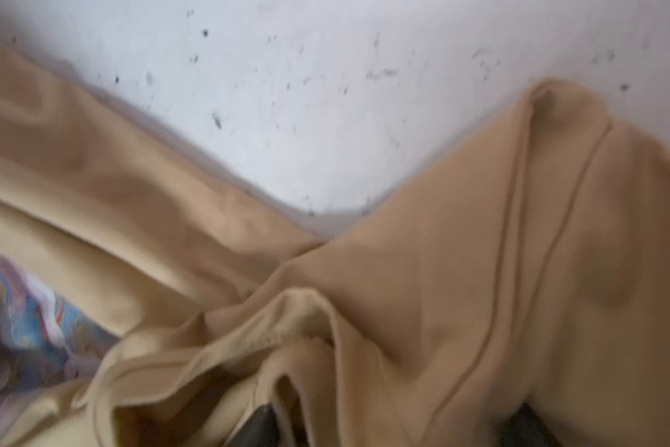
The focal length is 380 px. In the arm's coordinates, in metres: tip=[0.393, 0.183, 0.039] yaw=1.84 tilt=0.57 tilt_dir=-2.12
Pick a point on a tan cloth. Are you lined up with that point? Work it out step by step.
Tan cloth: pixel (505, 308)
Spot straight below the gripper: (387, 425)
Offset right in the picture ≈ 0.027 m
Offset up in the picture ≈ 0.031 m
Picture right, in the arm's axes = (cos(yaw), sin(yaw)) = (cos(1.84), sin(1.84)) = (-0.266, 0.964)
Picture up, in the arm's axes = (-sin(yaw), cos(yaw)) = (-0.964, -0.266)
Move = offset right * picture right + offset up * picture up = 0.027 * (-0.266, 0.964) + 0.031 * (-0.964, -0.266) = (-0.037, 0.018) m
Target = tip + move = (0.393, 0.183) + (-0.037, 0.018) = (0.356, 0.201) m
Length of the move = sqrt((-0.037)^2 + 0.018^2) = 0.041 m
Lined up (within 0.02 m)? 0.041 >= 0.02, so no
